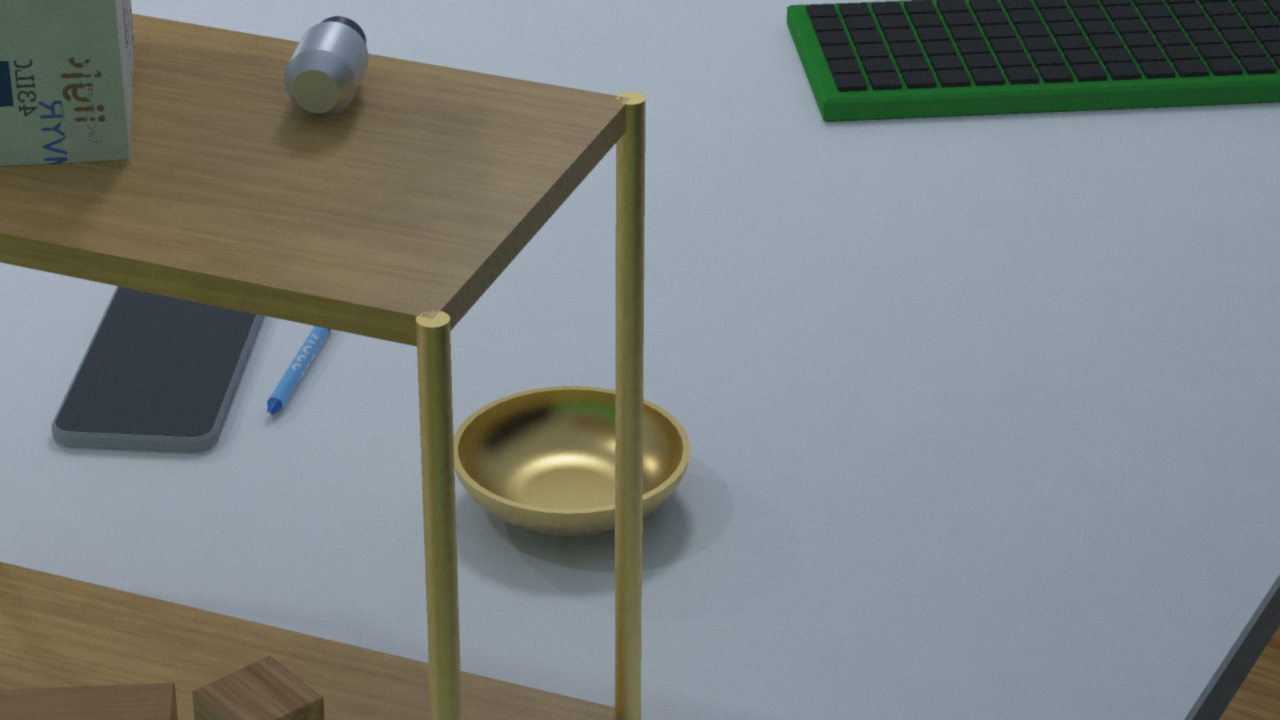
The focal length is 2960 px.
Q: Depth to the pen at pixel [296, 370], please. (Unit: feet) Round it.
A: About 4 ft
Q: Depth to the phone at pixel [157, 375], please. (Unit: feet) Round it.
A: About 4 ft
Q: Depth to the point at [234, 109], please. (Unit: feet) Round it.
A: About 3 ft
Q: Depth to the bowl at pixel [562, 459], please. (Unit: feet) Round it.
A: About 4 ft
